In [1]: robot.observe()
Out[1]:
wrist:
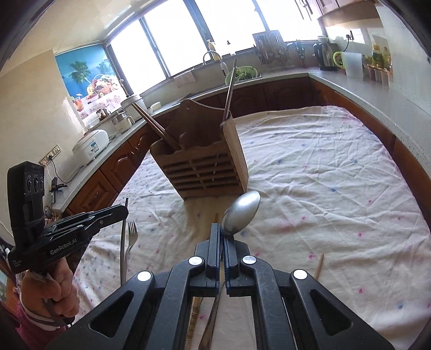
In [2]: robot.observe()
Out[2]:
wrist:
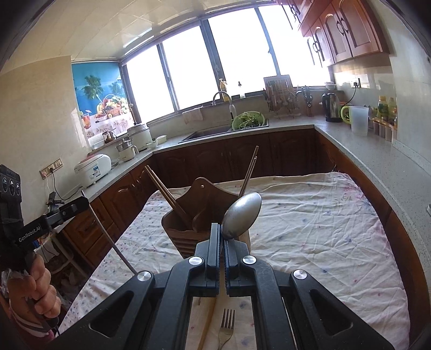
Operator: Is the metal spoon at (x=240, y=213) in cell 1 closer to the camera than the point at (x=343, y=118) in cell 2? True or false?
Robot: true
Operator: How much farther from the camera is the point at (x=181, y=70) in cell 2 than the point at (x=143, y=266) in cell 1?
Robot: 1.449 m
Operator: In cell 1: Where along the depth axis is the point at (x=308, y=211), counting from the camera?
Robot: approx. 0.230 m
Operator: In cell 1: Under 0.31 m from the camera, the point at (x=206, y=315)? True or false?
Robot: true
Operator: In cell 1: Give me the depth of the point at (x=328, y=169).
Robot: approx. 0.271 m
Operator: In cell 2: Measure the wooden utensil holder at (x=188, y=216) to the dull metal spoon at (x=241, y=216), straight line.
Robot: approx. 0.256 m
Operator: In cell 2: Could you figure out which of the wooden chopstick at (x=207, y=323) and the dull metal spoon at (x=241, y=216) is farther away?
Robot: the wooden chopstick
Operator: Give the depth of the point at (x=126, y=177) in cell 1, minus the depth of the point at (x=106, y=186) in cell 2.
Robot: 0.158 m
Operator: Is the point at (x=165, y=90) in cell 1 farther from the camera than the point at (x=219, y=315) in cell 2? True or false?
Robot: true
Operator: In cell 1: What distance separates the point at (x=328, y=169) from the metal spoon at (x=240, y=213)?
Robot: approx. 0.264 m
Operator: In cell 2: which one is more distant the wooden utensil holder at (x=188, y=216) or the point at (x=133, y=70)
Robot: the point at (x=133, y=70)
